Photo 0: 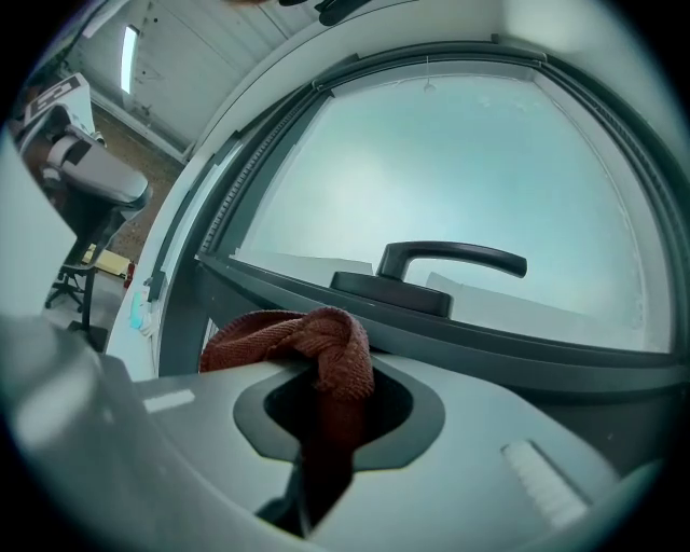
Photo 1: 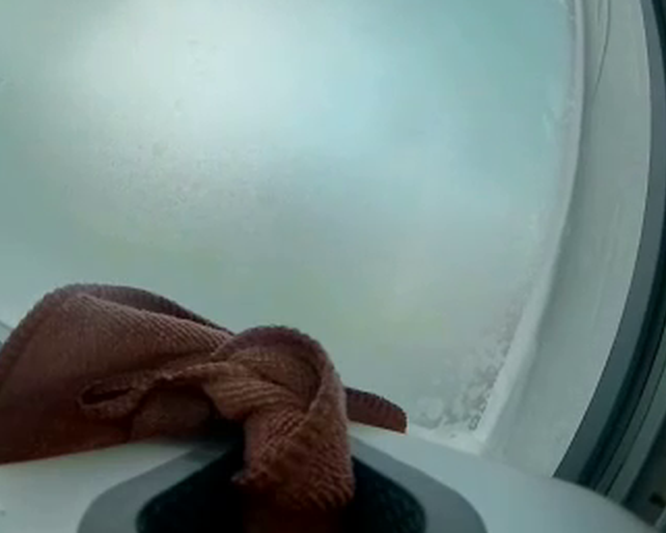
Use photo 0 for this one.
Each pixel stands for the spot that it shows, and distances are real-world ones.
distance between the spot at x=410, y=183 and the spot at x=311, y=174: 9.0 in
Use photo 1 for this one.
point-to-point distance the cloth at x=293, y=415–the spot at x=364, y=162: 3.9 in
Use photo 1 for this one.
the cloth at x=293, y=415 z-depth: 2.8 in
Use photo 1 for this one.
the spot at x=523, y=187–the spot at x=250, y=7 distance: 6.0 in
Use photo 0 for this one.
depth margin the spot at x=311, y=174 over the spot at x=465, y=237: 6.9 in
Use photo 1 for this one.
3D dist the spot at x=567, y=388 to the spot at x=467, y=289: 2.3 in
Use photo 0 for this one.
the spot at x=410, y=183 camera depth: 8.2 in
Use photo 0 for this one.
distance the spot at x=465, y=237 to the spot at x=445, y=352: 5.5 in
